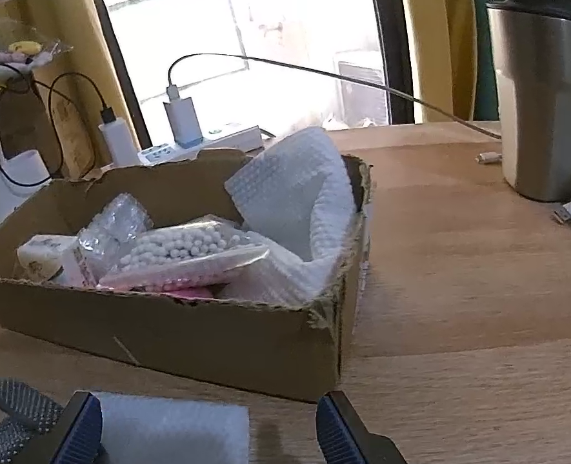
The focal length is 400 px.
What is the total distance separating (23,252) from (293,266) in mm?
164

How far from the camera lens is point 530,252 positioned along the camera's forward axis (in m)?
0.24

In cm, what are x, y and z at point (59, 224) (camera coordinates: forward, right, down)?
(30.7, -19.5, -1.1)

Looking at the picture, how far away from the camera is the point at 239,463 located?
148 mm

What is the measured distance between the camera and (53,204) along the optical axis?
11.83 inches

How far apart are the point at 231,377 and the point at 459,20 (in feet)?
3.26

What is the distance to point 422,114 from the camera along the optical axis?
934 millimetres

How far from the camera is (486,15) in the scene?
816mm

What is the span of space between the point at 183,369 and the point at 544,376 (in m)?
0.19

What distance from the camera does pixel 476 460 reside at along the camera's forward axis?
0.13m

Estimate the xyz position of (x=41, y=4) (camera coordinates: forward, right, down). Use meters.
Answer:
(0.457, -0.346, -0.374)

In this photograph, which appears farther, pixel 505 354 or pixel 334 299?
pixel 505 354

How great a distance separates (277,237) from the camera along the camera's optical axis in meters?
0.24

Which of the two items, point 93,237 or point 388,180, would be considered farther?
point 388,180

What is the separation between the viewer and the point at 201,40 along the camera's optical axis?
1778mm

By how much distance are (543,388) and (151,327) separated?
0.19 meters

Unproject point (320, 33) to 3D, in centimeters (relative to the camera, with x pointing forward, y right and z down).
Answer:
(163.0, 18.9, -88.9)

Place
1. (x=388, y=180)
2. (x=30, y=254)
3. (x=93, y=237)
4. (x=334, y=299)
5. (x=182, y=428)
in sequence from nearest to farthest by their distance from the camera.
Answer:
(x=334, y=299), (x=182, y=428), (x=30, y=254), (x=93, y=237), (x=388, y=180)

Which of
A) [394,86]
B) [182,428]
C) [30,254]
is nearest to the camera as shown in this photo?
[182,428]

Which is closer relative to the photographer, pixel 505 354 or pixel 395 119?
pixel 505 354

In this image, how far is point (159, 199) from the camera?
280 mm

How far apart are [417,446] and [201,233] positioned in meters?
0.15

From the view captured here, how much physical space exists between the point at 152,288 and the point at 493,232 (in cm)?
23.2
